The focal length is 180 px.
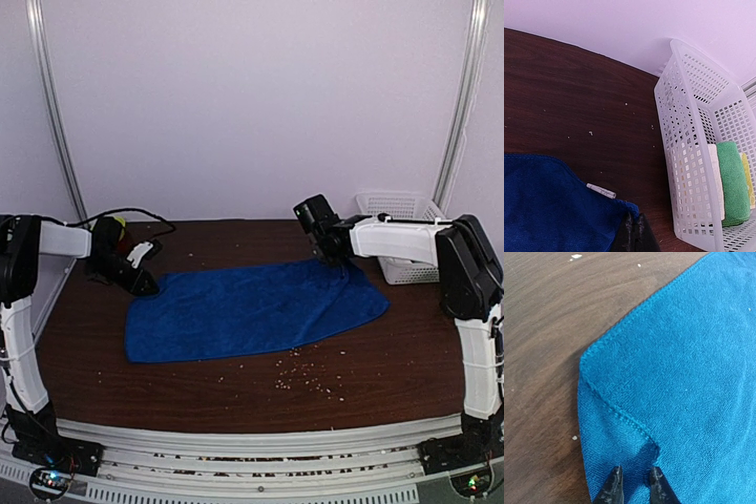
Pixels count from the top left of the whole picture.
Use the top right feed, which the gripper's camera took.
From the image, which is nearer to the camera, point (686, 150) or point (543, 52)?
point (686, 150)

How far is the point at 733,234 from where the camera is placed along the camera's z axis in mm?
217

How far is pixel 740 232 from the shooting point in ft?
0.716

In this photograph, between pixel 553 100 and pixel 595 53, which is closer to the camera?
pixel 553 100

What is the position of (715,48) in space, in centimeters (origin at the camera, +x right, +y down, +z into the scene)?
(17.1, -15.6, 30.6)

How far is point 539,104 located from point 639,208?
0.192 meters

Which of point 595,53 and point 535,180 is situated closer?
point 535,180

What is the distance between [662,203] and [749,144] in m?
0.253

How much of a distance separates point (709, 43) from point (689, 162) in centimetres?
23.7

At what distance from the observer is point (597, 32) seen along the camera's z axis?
10.61 inches

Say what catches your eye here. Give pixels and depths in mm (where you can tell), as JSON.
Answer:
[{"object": "white cloth", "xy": [716, 178]}, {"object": "white mesh basket", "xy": [687, 158]}, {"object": "blue towel", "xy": [525, 205], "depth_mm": 152}, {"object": "small white label", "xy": [601, 191], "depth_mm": 188}]

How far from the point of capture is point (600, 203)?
0.613 ft

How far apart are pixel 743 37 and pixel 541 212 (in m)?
0.436

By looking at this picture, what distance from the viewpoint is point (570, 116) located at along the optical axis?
0.228m

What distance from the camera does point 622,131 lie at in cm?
26.5

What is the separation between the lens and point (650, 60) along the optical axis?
0.335m

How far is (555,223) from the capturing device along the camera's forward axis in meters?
0.160

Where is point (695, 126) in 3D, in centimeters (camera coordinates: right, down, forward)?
(7.3, 0.0, 19.2)
